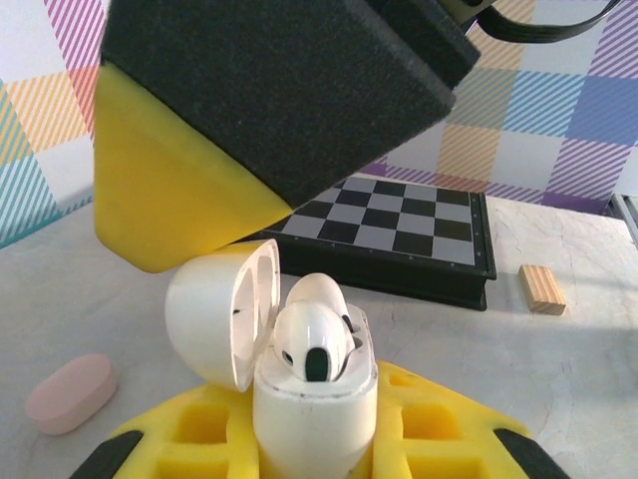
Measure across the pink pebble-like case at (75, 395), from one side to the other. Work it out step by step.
Physical size ≈ 4.4 cm
Edges: (56, 371), (91, 416)
Size in pixels = √((91 - 56)² + (416 - 371)²) = 57 px
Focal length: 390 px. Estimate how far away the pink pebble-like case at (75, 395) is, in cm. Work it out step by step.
Distance from the camera = focal length · physical size / size in pixels = 390 · 4.4 / 57 = 30.1 cm
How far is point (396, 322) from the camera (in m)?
0.370
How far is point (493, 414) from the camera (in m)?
0.065
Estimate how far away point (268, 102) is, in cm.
5.7
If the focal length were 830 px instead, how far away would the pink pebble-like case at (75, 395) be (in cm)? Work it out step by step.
Distance from the camera = focal length · physical size / size in pixels = 830 · 4.4 / 57 = 64.1 cm
